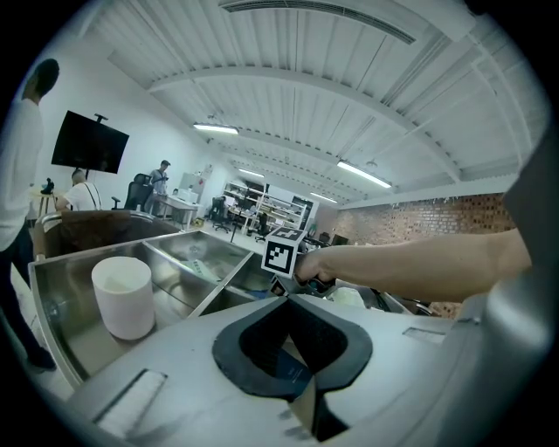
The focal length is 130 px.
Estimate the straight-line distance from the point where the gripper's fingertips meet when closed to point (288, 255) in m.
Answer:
0.12

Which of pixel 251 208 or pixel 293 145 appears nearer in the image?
pixel 293 145

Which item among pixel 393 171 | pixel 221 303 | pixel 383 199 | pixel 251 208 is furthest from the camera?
pixel 251 208

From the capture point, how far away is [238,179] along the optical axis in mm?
4399

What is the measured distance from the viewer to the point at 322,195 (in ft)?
12.73

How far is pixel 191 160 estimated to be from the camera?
10.535 ft

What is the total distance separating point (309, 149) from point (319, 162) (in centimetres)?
54.1

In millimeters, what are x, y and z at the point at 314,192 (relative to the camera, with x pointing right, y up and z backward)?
(1023, 970, -3914)

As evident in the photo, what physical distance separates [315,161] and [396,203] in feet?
7.10

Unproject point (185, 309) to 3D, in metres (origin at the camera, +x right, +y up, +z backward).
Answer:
(-0.174, -0.157, -0.184)

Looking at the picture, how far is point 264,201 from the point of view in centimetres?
407.1

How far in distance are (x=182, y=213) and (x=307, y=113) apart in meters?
3.52

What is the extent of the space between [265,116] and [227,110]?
819 millimetres

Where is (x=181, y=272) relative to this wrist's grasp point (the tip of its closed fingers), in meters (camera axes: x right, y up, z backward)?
(-0.185, -0.034, -0.084)

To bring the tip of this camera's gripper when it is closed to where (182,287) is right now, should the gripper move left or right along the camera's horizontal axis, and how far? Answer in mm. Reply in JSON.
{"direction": "left", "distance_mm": 191}

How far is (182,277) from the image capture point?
19.5cm

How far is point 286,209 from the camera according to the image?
3.99 meters

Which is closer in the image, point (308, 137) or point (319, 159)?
point (308, 137)

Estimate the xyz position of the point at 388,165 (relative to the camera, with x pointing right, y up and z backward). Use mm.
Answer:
(2068, 1130, -1993)

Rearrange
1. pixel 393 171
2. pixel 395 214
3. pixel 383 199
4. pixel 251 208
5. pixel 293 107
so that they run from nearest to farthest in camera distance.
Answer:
1. pixel 293 107
2. pixel 393 171
3. pixel 395 214
4. pixel 383 199
5. pixel 251 208

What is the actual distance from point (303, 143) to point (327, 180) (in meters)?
1.55

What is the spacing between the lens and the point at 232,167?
13.990 feet

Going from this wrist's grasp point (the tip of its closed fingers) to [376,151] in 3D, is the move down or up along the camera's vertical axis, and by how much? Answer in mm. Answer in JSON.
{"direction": "up", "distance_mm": 1317}

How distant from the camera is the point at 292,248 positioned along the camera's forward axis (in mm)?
226

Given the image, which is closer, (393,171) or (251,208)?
(393,171)

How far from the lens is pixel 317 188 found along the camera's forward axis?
391.6cm

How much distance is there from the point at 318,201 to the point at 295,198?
72.1 centimetres
